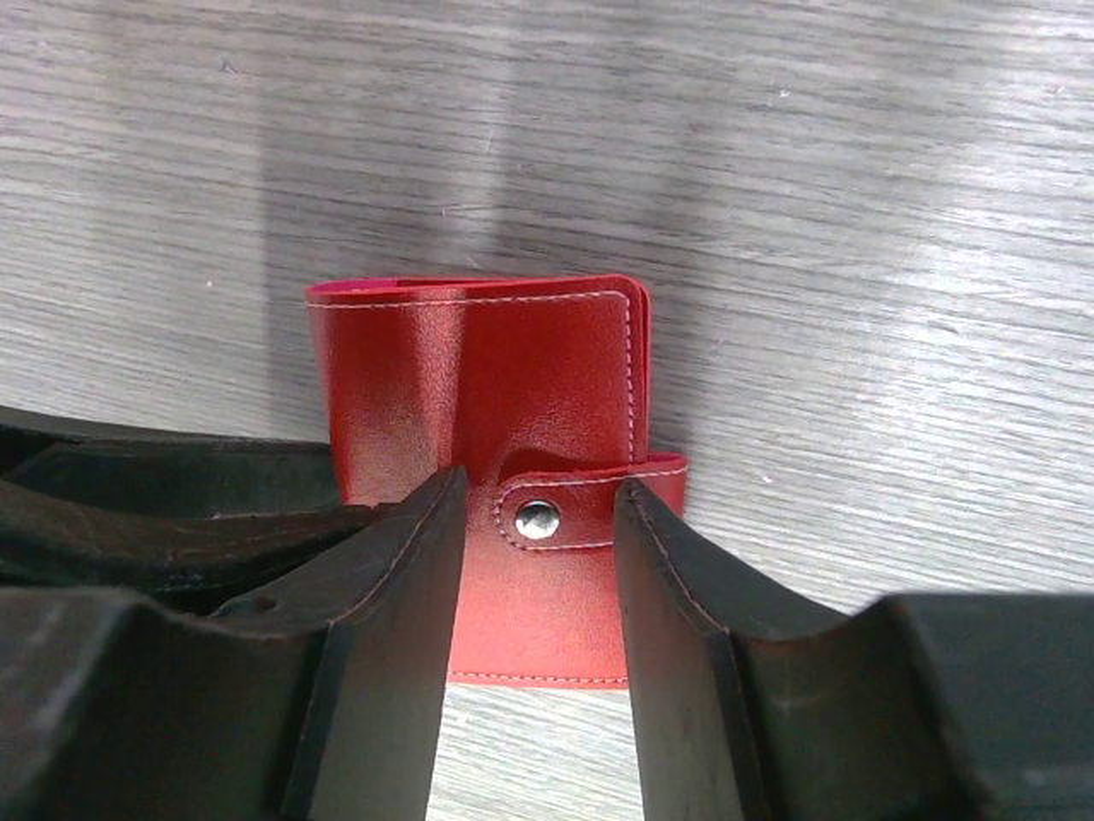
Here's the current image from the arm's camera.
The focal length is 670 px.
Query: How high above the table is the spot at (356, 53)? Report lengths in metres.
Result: 0.00 metres.
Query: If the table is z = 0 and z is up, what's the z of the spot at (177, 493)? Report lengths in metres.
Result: 0.04 metres.
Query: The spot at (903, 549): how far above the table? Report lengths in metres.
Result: 0.00 metres.
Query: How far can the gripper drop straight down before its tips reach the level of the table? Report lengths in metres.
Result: 0.02 metres.
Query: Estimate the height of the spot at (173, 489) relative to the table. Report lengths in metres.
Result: 0.05 metres.
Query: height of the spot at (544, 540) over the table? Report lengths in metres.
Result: 0.02 metres.
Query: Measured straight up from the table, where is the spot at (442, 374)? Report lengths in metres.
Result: 0.02 metres.
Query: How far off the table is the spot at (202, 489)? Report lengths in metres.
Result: 0.04 metres.
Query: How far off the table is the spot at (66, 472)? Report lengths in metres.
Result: 0.06 metres.
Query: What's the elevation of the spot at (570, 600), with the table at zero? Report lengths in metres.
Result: 0.02 metres.
